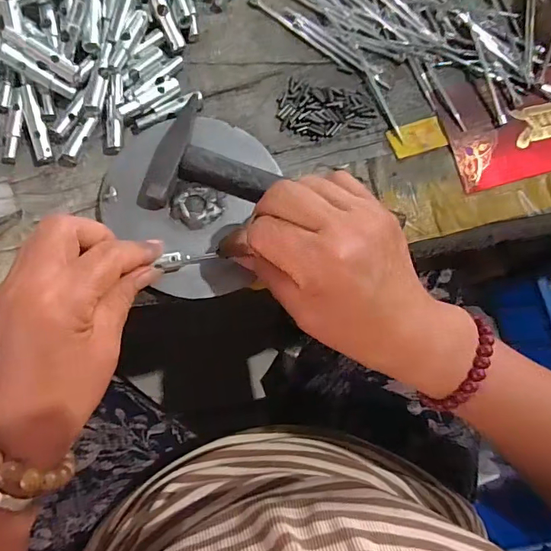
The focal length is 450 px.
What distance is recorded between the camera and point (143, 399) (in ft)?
1.621

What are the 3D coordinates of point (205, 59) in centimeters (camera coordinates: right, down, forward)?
(-5.3, -16.0, 33.9)

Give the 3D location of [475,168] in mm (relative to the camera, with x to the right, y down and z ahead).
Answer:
(151, -80, 360)

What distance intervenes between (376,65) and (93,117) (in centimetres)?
21.6

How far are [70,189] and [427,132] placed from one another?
26.9 centimetres

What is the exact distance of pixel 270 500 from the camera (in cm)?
29.1

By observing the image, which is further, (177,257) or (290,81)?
(290,81)

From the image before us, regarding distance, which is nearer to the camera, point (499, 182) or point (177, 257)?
point (177, 257)

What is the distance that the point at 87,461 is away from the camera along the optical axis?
42.3 cm

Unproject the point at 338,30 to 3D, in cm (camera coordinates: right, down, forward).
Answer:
(4.7, -18.7, 35.9)

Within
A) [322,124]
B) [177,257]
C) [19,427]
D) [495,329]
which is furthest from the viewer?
[495,329]

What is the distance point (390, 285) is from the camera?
25.2 centimetres

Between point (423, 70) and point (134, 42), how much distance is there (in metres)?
0.220

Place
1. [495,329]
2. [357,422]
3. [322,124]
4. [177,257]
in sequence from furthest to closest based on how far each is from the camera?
1. [495,329]
2. [357,422]
3. [322,124]
4. [177,257]

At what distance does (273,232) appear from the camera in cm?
24.9

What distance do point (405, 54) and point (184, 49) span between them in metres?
0.171

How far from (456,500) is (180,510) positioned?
0.812ft

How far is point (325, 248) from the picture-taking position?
237 millimetres

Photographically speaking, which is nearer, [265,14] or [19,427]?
[19,427]

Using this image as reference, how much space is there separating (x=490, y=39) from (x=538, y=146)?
0.093 m

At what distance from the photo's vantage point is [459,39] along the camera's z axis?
1.225 feet

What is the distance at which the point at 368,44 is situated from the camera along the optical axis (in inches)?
14.25

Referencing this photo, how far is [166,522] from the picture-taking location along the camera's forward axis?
33.8 centimetres
